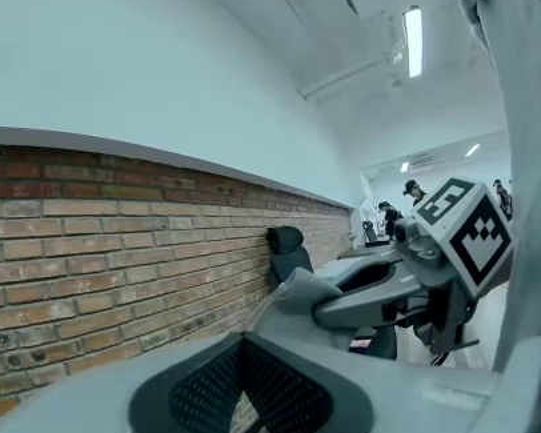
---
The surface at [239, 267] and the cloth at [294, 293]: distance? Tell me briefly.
They're about 83.3 cm apart.
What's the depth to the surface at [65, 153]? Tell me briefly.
The surface at [65, 153] sits about 43.1 cm away.
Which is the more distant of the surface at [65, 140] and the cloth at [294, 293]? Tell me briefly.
The surface at [65, 140] is deeper.
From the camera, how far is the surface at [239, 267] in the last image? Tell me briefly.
Roughly 97.5 cm from the viewpoint.
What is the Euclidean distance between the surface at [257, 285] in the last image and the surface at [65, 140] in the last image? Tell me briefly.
Roughly 104.6 cm in a straight line.
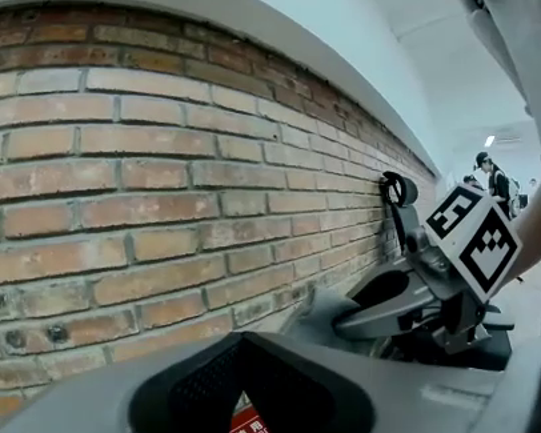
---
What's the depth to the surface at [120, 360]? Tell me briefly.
It's roughly 22.2 cm from the lens.
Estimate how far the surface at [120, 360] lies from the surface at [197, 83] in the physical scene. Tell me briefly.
54.3 cm or so.
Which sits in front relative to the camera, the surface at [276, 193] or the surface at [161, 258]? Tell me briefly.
The surface at [161, 258].
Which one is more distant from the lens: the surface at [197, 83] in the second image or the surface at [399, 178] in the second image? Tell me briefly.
The surface at [399, 178] in the second image is the more distant one.
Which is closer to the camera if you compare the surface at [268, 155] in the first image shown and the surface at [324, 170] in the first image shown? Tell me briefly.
Looks like the surface at [268, 155] in the first image shown.
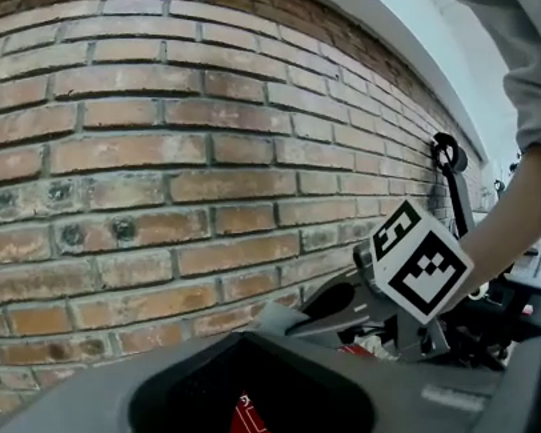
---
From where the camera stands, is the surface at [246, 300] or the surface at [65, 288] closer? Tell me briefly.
The surface at [65, 288] is nearer the lens.
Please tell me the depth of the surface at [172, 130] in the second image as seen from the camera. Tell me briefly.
Roughly 32.1 cm from the viewpoint.
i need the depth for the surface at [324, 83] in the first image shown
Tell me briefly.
The camera is 216.6 cm from the surface at [324, 83] in the first image shown.
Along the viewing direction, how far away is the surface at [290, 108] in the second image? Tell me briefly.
Its depth is about 54.3 cm.
